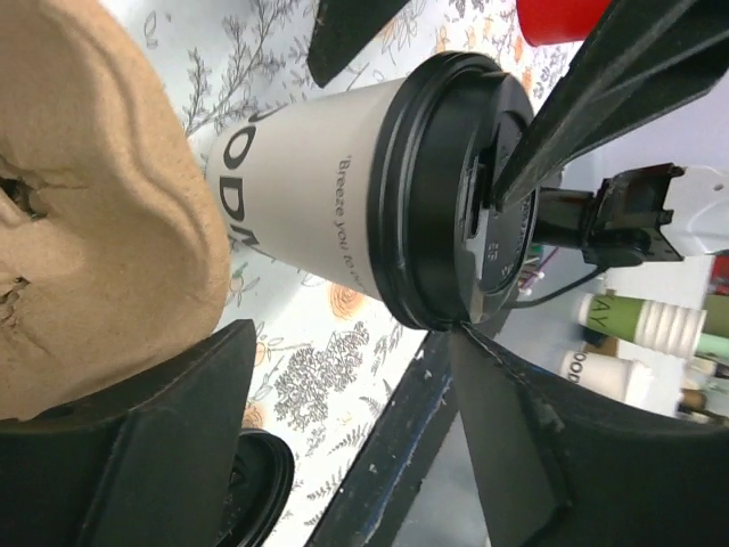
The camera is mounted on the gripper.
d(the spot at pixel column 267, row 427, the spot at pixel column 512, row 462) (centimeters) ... 18.8
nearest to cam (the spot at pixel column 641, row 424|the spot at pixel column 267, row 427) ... spot at pixel column 641, row 424
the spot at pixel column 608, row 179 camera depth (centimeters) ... 44.4
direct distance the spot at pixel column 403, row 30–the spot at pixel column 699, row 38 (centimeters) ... 19.4
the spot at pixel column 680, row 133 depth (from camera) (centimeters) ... 62.8
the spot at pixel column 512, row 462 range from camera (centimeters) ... 8.8
